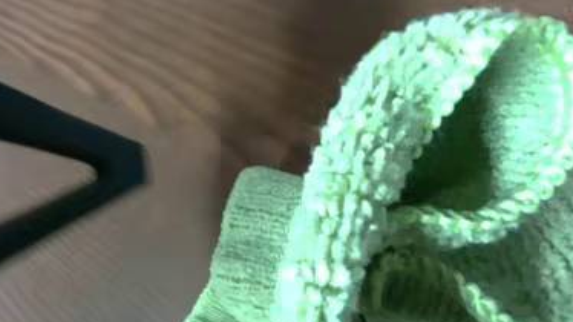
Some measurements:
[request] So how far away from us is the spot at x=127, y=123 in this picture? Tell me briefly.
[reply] Seen from the camera, the spot at x=127, y=123 lies at a depth of 310 millimeters.
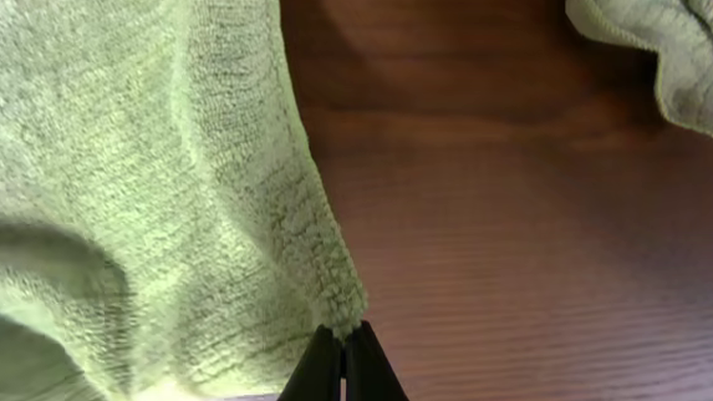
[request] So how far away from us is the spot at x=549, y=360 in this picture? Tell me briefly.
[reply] Seen from the camera, the spot at x=549, y=360 lies at a depth of 224 millimeters.
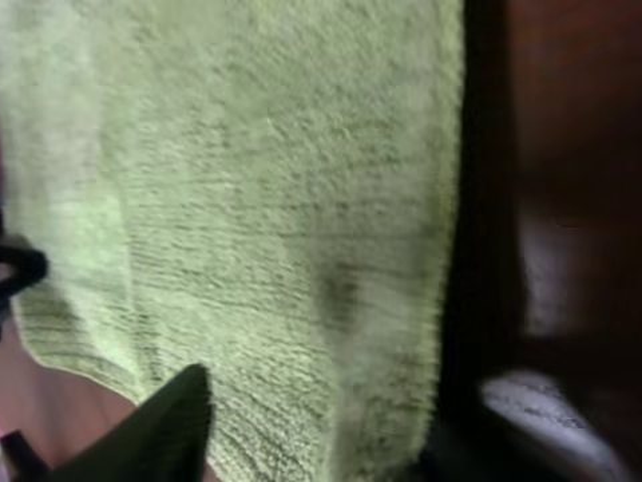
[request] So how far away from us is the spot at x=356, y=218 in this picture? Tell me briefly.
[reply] Seen from the camera, the spot at x=356, y=218 lies at a depth of 86 millimeters.
